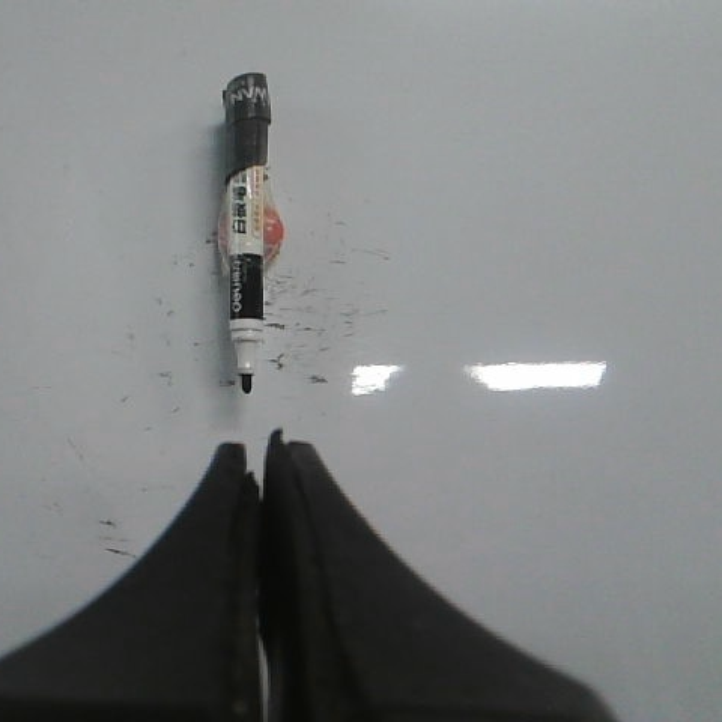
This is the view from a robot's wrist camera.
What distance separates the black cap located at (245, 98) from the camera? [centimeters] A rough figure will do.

Approximately 32 cm.

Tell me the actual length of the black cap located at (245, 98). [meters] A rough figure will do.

Approximately 0.04 m.

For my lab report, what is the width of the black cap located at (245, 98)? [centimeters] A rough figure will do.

Approximately 2 cm.

